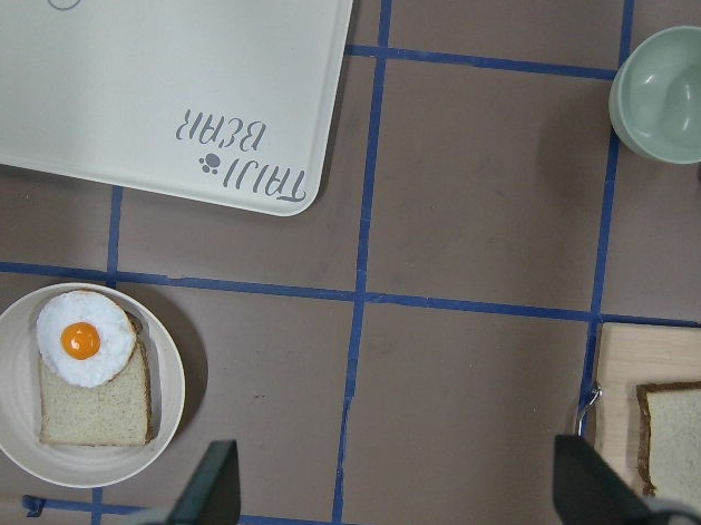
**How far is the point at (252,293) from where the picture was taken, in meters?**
Somewhere near 0.514 m.

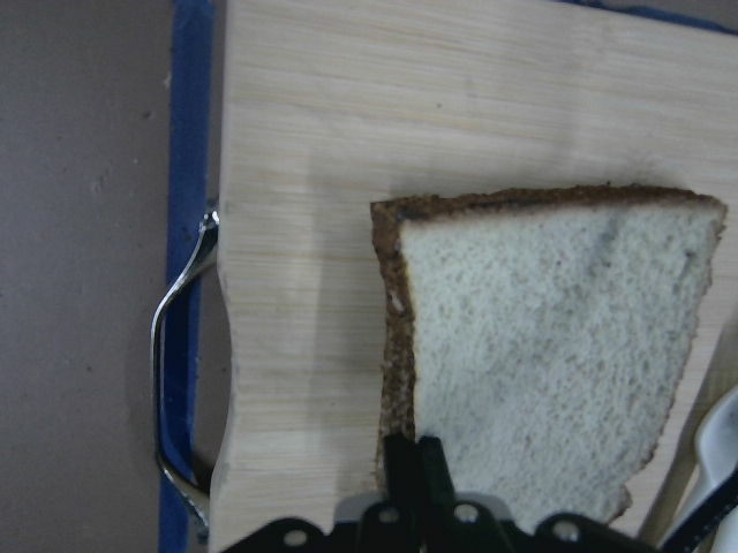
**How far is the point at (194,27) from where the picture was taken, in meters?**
Somewhere near 0.136 m.

